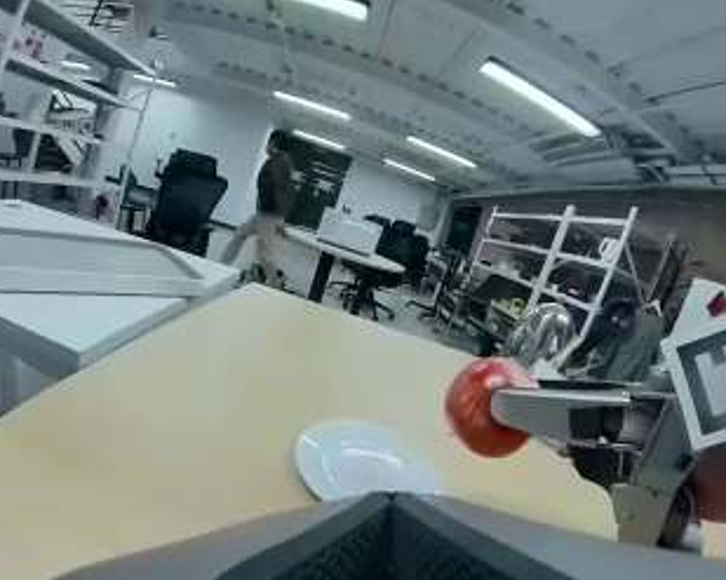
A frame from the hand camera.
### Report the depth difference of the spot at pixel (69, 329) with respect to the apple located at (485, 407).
121 mm

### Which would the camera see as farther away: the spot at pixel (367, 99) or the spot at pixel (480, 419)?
the spot at pixel (367, 99)

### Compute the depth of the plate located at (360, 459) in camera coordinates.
330 mm

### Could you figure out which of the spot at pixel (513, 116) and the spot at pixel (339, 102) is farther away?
the spot at pixel (339, 102)

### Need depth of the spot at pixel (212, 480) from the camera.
252 mm

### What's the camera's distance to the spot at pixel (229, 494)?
245 mm

